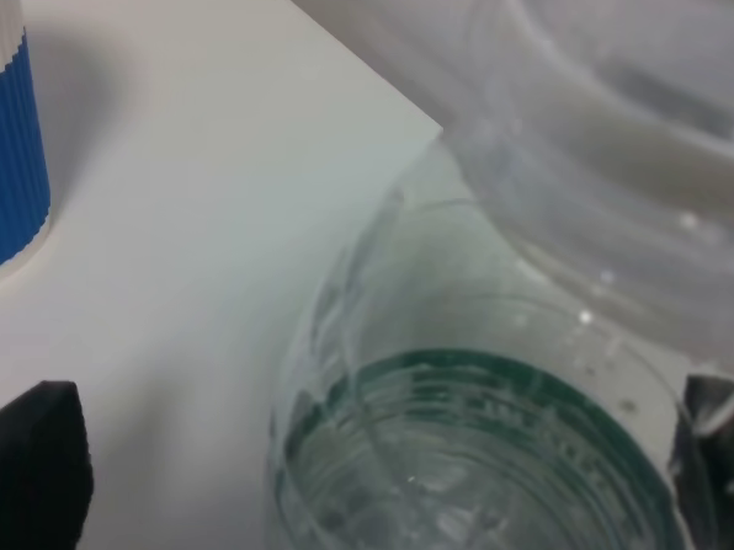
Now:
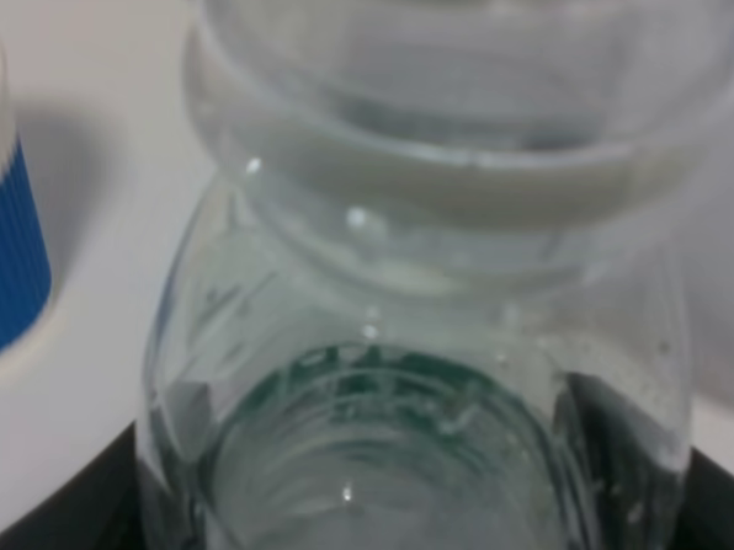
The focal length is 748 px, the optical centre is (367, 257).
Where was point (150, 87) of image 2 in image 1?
[163, 24]
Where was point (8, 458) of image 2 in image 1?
out of view
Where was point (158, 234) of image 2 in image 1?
[163, 170]
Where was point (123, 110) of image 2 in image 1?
[134, 43]
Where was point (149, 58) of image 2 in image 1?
out of view
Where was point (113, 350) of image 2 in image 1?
[110, 284]
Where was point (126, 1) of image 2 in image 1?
out of view
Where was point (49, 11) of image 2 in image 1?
out of view
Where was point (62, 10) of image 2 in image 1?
out of view
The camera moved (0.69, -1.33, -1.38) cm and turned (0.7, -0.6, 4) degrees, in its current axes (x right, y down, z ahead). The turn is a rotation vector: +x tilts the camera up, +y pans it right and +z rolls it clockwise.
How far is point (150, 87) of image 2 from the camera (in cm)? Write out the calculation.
Match in image 1: (163, 24)
Lens distortion: small
Corrected for the turn = (163, 24) rotated by (-0.7, 0.6, -4) degrees = (157, 49)
Shift in y = 49 - 87 = -38 px
Pixels from centre = 49 - 257 = -208 px
Depth = (focal length · move down - pixels from centre · move ahead) / shift = (748 · (-1.33) - (-208) · (-1.38)) / (-38) = (-994.84 - 287.04) / (-38) = -1281.88 / (-38) = 33.7 cm
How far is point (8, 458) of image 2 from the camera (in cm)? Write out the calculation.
Match in image 1: out of view, so can't triangulate
Estimated depth ≈ 21.0 cm
